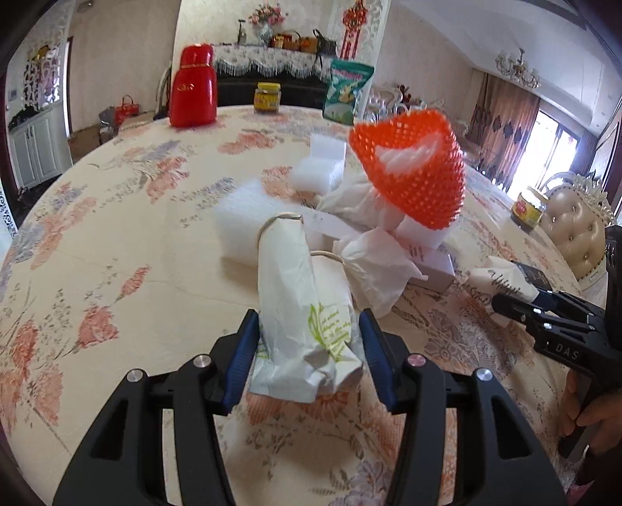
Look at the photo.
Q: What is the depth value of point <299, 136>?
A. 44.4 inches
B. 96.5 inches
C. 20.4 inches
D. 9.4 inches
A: C. 20.4 inches
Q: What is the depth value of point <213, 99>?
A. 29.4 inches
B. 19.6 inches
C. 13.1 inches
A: B. 19.6 inches
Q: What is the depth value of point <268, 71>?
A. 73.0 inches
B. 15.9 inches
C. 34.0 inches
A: A. 73.0 inches
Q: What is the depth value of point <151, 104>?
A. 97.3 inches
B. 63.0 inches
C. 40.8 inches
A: A. 97.3 inches
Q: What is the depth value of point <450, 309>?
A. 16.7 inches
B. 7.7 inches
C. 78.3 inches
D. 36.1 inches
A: B. 7.7 inches
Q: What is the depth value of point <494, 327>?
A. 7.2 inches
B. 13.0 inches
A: A. 7.2 inches
